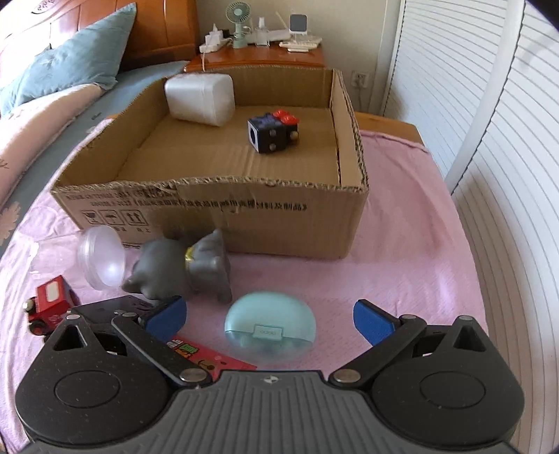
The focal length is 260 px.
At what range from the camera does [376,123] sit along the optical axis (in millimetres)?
332

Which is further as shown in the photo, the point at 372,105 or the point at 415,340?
the point at 372,105

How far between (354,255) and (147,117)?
0.989 ft

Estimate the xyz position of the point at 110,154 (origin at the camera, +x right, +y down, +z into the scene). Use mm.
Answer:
(-177, -93, 234)

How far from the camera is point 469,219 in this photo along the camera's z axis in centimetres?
42.1

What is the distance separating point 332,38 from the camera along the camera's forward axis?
871 millimetres

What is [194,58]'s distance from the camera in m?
0.818

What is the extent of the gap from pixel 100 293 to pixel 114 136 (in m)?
0.169

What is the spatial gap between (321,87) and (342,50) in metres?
0.924

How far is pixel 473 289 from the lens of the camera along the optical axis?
0.176m

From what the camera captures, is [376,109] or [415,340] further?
[376,109]

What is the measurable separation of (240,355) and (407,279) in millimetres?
142

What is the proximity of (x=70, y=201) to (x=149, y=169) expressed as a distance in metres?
0.103

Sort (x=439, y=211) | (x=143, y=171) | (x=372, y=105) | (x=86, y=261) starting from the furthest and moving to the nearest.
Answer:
(x=372, y=105) → (x=143, y=171) → (x=439, y=211) → (x=86, y=261)

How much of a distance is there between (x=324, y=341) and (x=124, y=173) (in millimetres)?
263

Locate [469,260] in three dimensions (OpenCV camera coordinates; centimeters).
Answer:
(18.8, 2.0, 19.6)

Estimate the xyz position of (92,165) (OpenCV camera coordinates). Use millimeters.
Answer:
(-181, -75, 208)

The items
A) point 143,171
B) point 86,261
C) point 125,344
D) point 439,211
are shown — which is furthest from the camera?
point 143,171

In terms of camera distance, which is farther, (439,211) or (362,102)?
(362,102)

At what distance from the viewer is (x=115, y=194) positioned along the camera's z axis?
156 mm

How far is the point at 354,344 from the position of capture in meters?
0.164

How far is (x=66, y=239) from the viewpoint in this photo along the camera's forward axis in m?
0.224

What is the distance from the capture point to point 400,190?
24.8 centimetres
